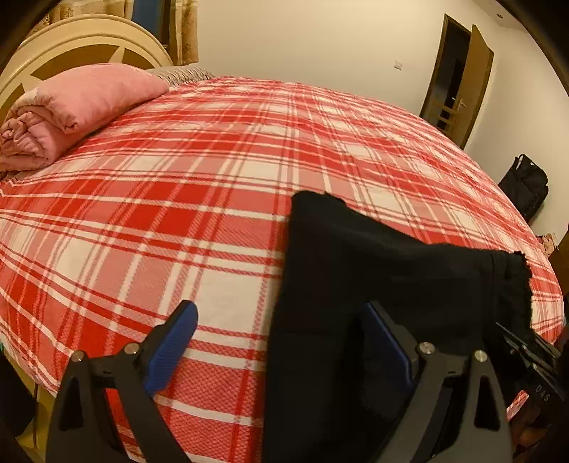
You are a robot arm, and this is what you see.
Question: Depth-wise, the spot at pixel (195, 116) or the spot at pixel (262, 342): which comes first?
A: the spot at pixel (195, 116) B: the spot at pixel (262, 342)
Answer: B: the spot at pixel (262, 342)

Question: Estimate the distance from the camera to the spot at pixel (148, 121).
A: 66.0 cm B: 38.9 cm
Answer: B: 38.9 cm

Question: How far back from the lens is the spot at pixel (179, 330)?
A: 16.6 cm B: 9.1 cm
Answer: B: 9.1 cm

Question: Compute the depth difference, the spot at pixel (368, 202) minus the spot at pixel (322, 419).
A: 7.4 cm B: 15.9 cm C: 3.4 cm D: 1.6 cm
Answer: B: 15.9 cm

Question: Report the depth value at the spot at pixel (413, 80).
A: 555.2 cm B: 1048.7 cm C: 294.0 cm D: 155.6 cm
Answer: D: 155.6 cm

